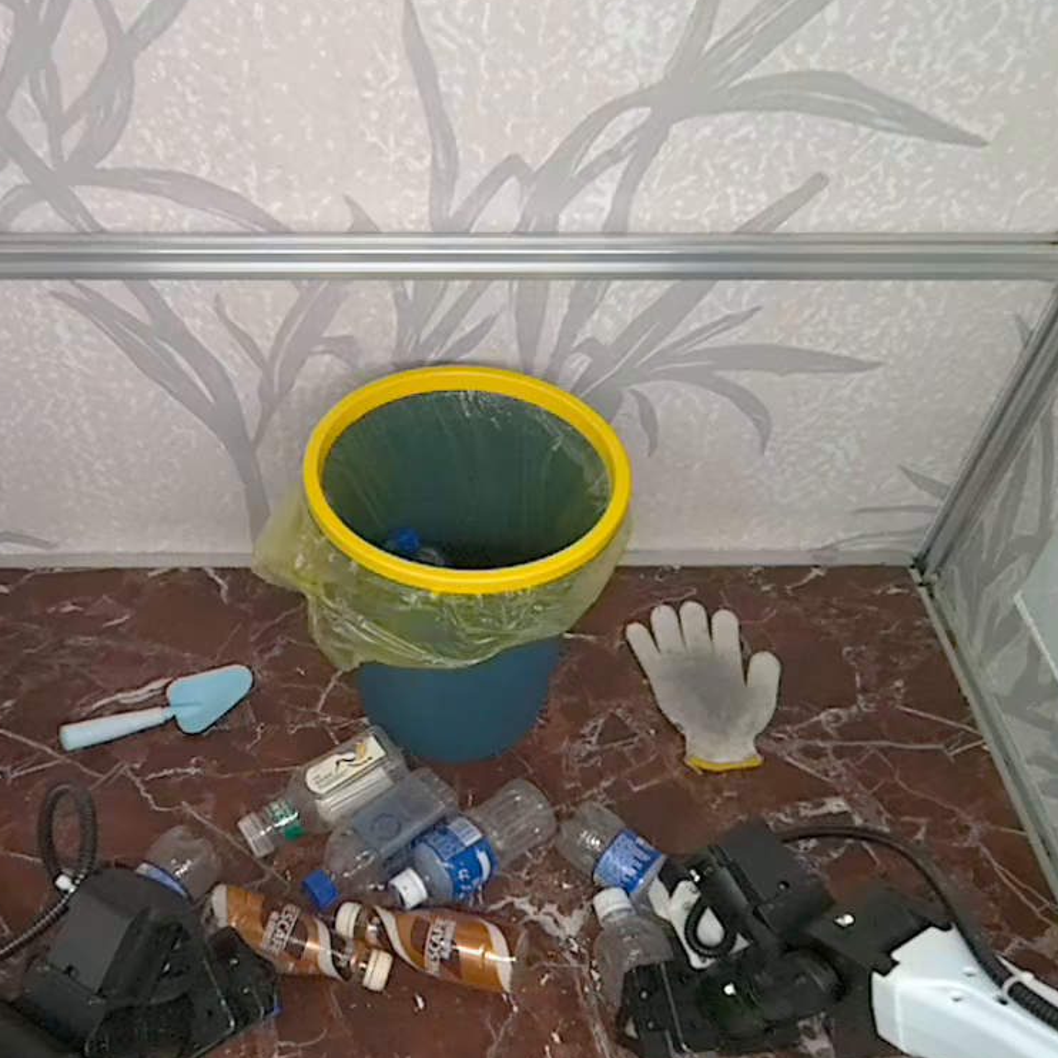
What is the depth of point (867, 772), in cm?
106.1
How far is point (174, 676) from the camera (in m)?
1.134
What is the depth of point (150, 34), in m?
0.848
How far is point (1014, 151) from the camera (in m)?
0.922
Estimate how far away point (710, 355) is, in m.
1.083
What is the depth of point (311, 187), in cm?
94.3
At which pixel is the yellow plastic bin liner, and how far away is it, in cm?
(434, 516), 103.1 cm
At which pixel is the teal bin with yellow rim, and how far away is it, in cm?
(454, 478), 101.7 cm
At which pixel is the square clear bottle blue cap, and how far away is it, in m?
(402, 814), 0.967 m
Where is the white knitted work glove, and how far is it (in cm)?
(722, 696), 110.5 cm
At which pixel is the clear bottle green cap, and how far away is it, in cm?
(277, 823), 97.4 cm
